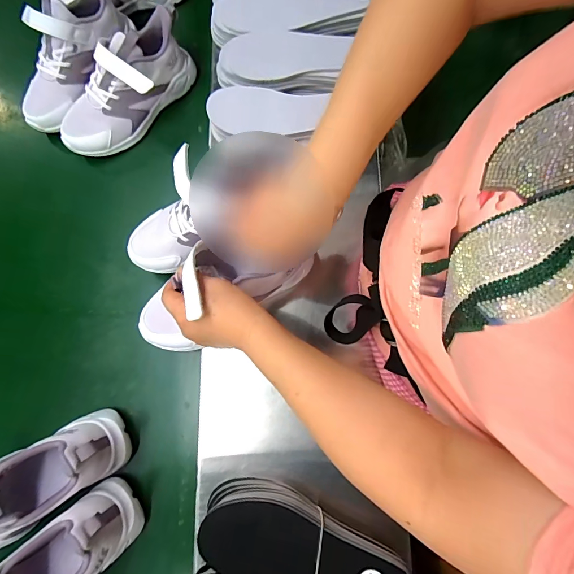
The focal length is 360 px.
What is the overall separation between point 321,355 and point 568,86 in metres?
0.233

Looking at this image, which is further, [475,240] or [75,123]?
[75,123]

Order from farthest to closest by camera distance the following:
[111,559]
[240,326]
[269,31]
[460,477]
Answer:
[269,31], [111,559], [240,326], [460,477]

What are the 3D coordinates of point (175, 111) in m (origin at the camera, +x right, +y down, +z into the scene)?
(-0.176, -0.277, 0.553)

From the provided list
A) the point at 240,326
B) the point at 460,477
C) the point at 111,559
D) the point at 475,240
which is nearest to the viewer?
the point at 475,240

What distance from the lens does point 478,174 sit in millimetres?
205

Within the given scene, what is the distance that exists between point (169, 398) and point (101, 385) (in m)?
0.090

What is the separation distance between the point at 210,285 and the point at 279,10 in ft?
1.365

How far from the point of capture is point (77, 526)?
359mm

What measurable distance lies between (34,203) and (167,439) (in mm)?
389

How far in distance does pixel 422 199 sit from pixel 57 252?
0.485 metres

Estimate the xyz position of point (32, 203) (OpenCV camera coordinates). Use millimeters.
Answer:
(-375, -123, 519)

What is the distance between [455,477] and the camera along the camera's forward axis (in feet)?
0.738

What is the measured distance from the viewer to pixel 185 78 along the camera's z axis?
1.755ft

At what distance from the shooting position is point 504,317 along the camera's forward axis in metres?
0.175

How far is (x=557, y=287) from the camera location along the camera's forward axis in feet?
0.535

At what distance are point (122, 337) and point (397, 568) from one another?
1.316 ft

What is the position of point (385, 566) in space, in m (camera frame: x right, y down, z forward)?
(0.094, 0.266, 0.355)

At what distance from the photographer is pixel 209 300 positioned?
31.8 centimetres

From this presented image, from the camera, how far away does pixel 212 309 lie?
316mm

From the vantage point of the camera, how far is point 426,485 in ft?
0.769

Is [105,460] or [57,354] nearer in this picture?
[105,460]

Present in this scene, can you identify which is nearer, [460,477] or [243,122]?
[460,477]
